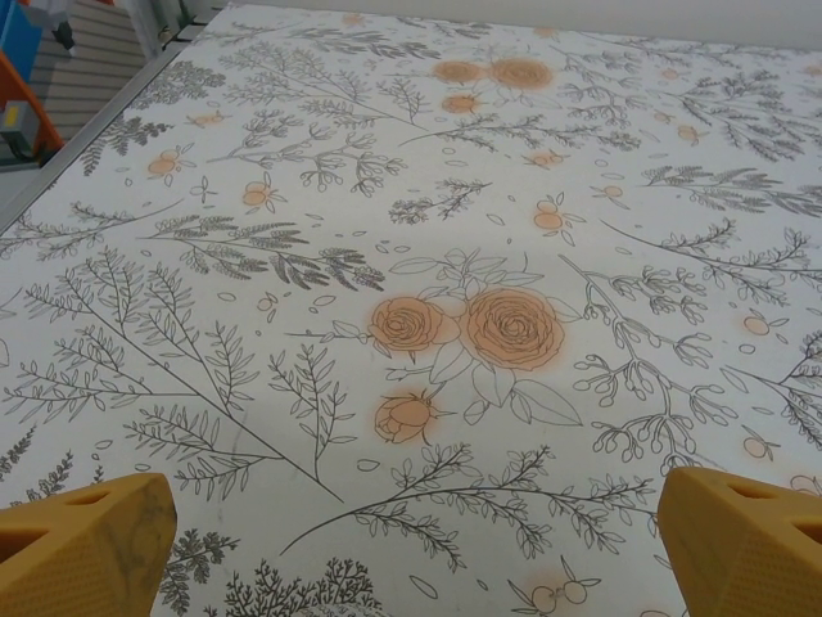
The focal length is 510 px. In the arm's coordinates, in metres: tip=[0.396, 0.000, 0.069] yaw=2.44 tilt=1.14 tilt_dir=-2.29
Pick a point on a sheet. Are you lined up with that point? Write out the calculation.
Sheet: pixel (415, 288)
Spot straight below the gripper: (410, 577)
Error right in the image: about 0.002 m
Error up in the image: about 0.108 m
Image right, in the arm's axes = (cos(yaw), sin(yaw)) = (cos(2.44), sin(2.44)) = (-0.764, 0.645)
Image up, in the arm's axes = (-sin(yaw), cos(yaw)) = (-0.645, -0.764)
Move = error right * image right + error up * image up = 0.002 * (-0.764, 0.645) + 0.108 * (-0.645, -0.764) = (-0.071, -0.081) m
New position = tip + move = (0.396, 0.000) + (-0.071, -0.081) = (0.325, -0.081) m
Distance to move = sqrt((-0.071)^2 + (-0.081)^2) = 0.108 m
Lined up (within 0.02 m)? 0.108 >= 0.02, so no
